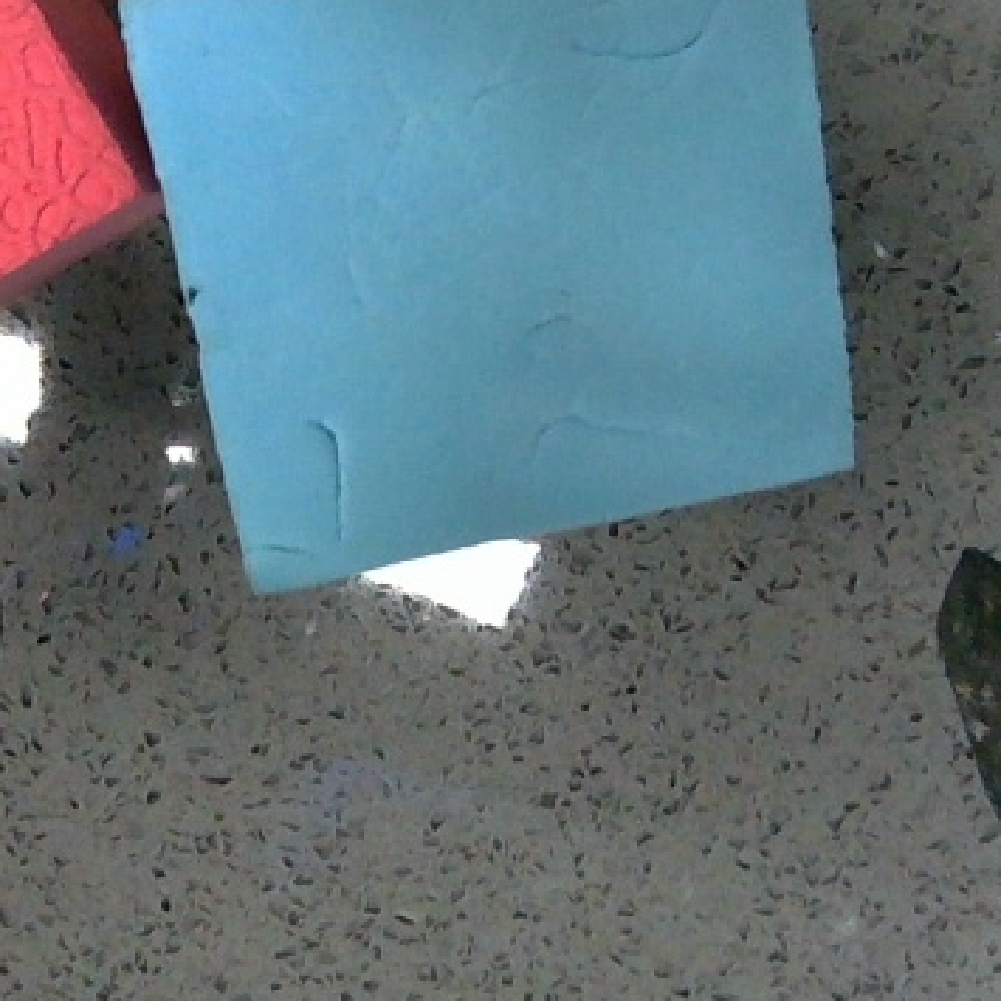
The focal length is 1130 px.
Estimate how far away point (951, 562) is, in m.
0.177
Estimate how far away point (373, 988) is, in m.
0.181
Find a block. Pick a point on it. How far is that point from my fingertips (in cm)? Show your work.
Where the fingertips would meet: pixel (470, 590), depth ~ 10.2 cm
Block: pixel (492, 170), depth ~ 10.5 cm
Ahead = object depth - fingertip depth = 10.5 - 10.2 = 0.3 cm
Right of the fingertips ~ 0.2 cm
Down from the fingertips ~ -3.8 cm
Distance = sqrt(ahead**2 + right**2 + down**2) = sqrt(0.3**2 + 0.2**2 + (-3.8)**2) = 3.8 cm
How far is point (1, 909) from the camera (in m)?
0.175
